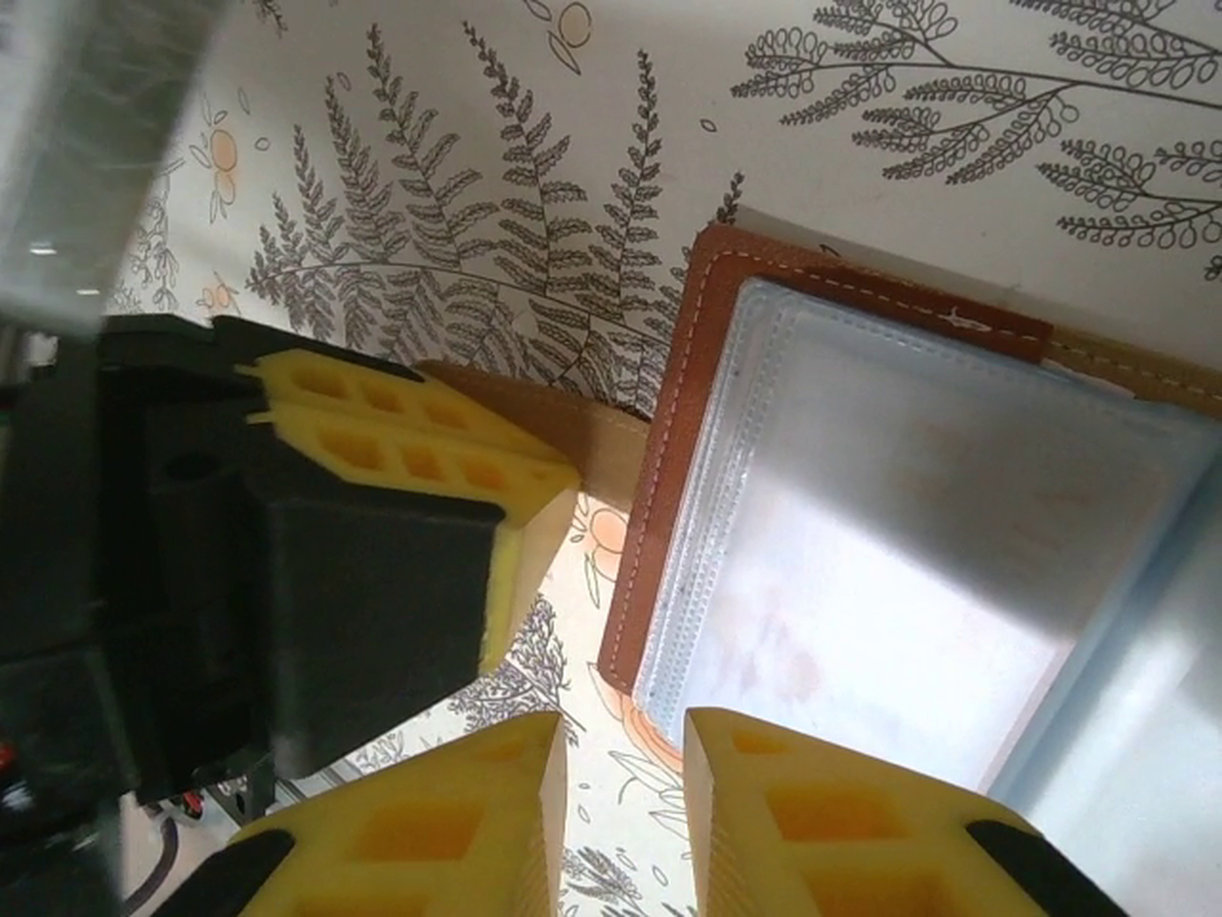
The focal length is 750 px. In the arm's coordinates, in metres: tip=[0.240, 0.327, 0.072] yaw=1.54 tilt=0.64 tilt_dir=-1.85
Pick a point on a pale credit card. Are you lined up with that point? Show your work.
Pale credit card: at (898, 554)
Spot straight below the gripper: (783, 594)
Gap right in the image ≈ 0.019 m
Gap up in the image ≈ 0.013 m
Image right, in the arm's axes = (cos(yaw), sin(yaw)) = (cos(1.54), sin(1.54)) = (0.031, 1.000)
Image up, in the arm's axes = (-sin(yaw), cos(yaw)) = (-1.000, 0.031)
Move = gap right * image right + gap up * image up = 0.019 * (0.031, 1.000) + 0.013 * (-1.000, 0.031) = (-0.012, 0.019) m
New position = tip + move = (0.240, 0.327) + (-0.012, 0.019) = (0.228, 0.346) m
Distance to move = sqrt((-0.012)^2 + 0.019^2) = 0.022 m
Lined up (within 0.02 m)? 0.022 >= 0.02, so no
